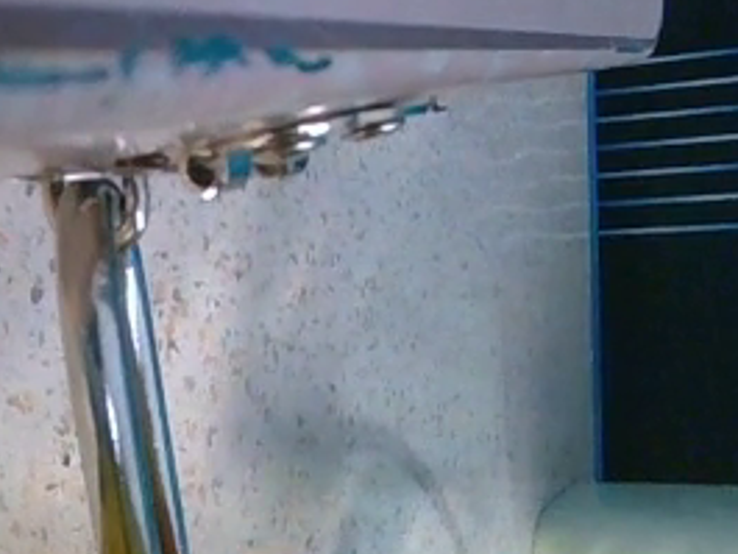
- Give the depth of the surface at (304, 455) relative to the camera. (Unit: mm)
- Somewhere near 257 millimetres.
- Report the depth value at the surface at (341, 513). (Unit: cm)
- Somewhere near 27.6 centimetres.
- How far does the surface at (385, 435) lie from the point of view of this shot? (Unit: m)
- The surface at (385, 435) sits about 0.309 metres away.
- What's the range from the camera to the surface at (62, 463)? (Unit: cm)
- Roughly 16.9 centimetres.
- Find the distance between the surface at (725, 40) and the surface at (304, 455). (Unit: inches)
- Roughly 21.3 inches.
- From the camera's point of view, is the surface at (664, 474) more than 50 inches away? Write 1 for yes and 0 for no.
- 0
